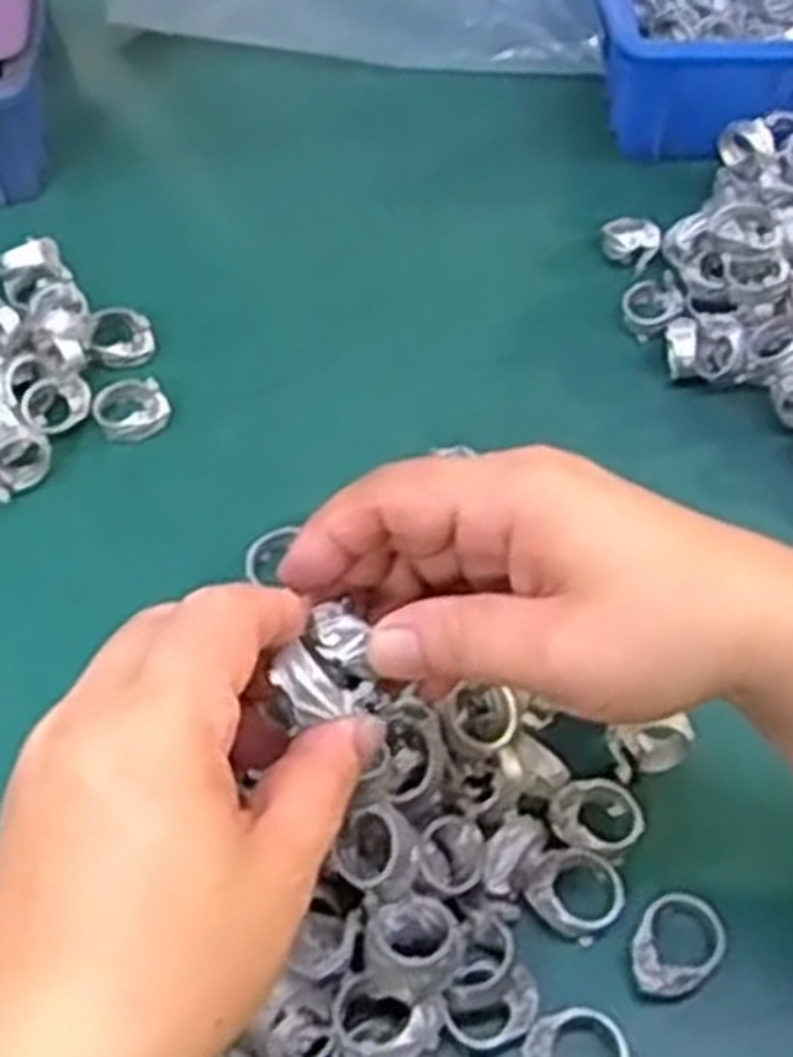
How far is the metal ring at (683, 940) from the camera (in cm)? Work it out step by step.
Edges: (676, 891), (676, 1002)
Actual span ~ 3.4 cm
Span in the image = 1002 - 891 = 111 px
Focal length ~ 1230 px
Distance = focal length * actual span / span in the image = 1230 * 3.4 / 111 = 37.7 cm
